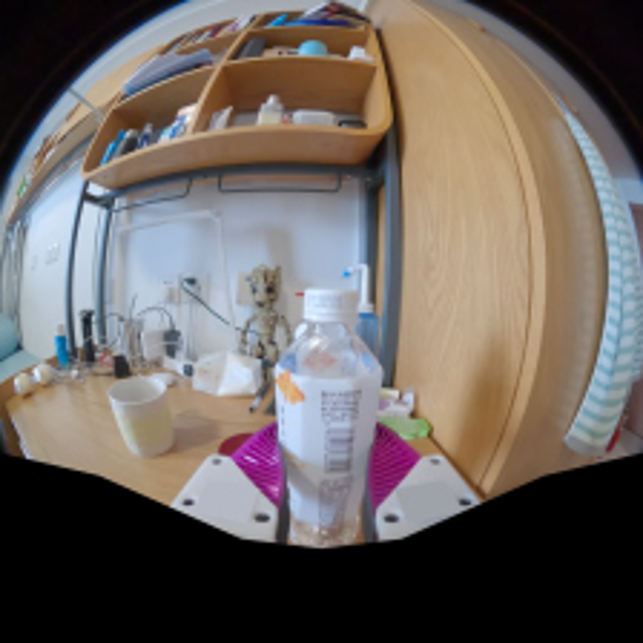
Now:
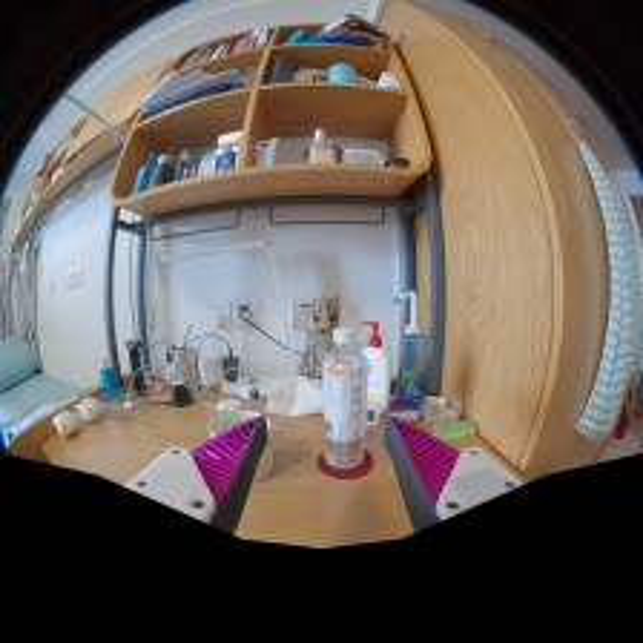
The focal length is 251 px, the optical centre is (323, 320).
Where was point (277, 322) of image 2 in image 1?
[222, 297]
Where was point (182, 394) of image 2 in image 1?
[121, 365]
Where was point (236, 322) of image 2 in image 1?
[184, 296]
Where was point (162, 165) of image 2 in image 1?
[127, 139]
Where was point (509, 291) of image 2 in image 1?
[471, 252]
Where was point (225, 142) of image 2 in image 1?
[184, 114]
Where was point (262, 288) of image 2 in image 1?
[211, 260]
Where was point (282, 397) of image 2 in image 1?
[209, 373]
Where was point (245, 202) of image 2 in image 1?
[197, 171]
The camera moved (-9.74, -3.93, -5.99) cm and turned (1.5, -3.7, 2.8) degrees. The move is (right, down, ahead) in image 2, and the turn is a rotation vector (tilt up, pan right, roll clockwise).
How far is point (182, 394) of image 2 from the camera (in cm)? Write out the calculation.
Match in image 1: (121, 365)
Lens distortion: too large to triangulate
Estimated depth ≈ 51.6 cm
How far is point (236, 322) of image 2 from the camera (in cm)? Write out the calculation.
Match in image 1: (184, 296)
Lens distortion: too large to triangulate
Estimated depth ≈ 70.6 cm
